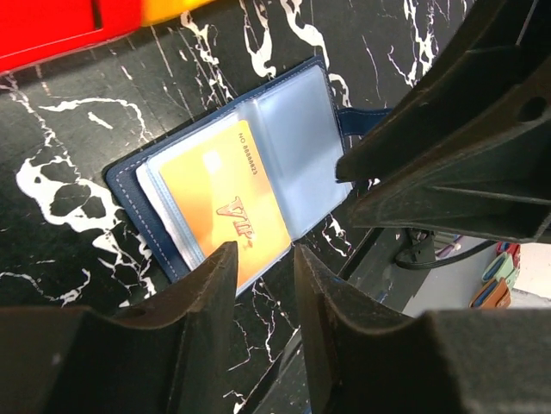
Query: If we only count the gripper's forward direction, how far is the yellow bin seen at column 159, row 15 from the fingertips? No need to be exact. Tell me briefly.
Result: Around 0.05 metres forward.
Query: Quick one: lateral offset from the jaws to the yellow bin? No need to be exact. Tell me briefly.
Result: Close to 0.04 metres left.
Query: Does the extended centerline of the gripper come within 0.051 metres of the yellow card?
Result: yes
